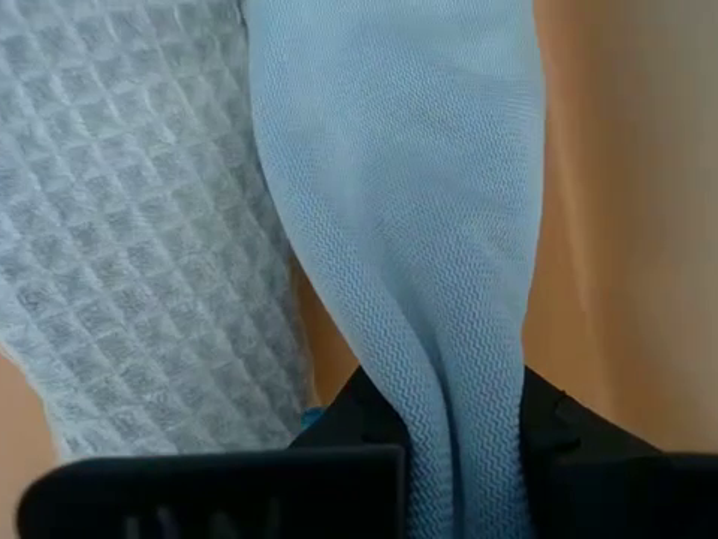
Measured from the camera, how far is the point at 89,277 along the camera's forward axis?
96 mm

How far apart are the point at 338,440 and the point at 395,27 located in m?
0.08

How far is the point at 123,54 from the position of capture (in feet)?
0.32

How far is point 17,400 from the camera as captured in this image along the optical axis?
14.7 cm

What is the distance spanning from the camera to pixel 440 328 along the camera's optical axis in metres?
0.08

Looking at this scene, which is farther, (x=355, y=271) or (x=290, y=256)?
(x=290, y=256)

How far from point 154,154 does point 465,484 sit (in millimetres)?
86

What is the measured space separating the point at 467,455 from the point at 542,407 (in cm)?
1.4

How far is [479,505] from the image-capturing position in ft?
0.23

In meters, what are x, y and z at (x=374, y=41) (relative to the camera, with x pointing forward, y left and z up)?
(0.099, -0.003, 0.047)

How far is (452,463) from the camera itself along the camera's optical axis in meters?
0.07

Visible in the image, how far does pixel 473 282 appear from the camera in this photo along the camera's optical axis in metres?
0.09

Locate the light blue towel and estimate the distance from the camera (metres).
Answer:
(400,178), 0.095 metres

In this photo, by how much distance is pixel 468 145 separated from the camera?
0.314ft

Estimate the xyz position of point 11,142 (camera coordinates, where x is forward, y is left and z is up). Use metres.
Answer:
(0.092, 0.064, 0.023)

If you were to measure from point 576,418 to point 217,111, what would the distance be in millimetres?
93

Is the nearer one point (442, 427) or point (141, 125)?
point (442, 427)

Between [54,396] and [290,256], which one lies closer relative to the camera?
[54,396]

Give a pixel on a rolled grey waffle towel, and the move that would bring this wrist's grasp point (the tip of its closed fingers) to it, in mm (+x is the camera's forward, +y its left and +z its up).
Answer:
[102, 195], offset (-11, 67, 35)
